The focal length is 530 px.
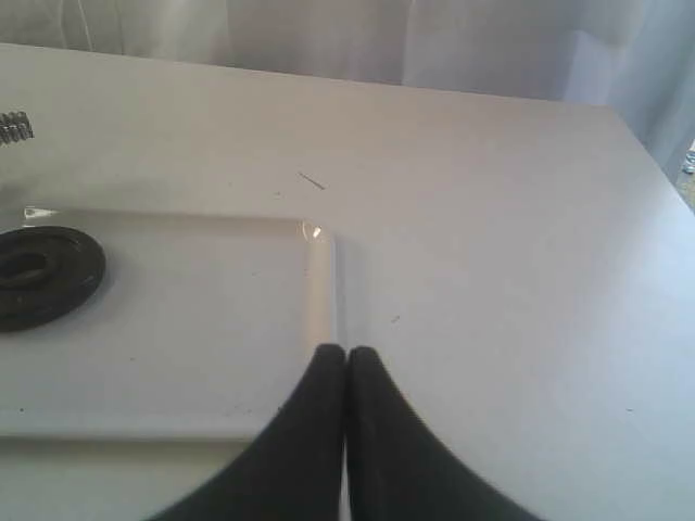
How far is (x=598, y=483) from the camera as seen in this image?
26.0 cm

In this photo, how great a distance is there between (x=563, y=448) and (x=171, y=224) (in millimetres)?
308

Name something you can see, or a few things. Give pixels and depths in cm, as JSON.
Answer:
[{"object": "tray", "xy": [316, 327], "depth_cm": 33.4}]

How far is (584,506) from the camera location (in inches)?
9.92

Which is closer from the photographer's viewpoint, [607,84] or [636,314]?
[636,314]

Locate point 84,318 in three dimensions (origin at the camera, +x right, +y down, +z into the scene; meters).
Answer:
(-0.164, 0.051, 0.337)

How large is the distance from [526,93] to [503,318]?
463 millimetres

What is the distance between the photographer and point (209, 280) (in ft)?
1.202

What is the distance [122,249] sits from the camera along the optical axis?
0.392m

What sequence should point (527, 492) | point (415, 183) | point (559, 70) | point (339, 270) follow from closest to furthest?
point (527, 492) < point (339, 270) < point (415, 183) < point (559, 70)

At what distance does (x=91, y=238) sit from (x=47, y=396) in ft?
0.433

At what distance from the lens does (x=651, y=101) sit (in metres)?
0.706

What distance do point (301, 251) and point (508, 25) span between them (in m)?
0.452

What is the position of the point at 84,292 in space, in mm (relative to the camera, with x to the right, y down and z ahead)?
(-173, 37, 356)

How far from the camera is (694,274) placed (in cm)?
41.0

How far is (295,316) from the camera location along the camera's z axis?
341mm

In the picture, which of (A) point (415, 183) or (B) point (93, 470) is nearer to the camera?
(B) point (93, 470)

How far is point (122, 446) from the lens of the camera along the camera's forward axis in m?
0.272
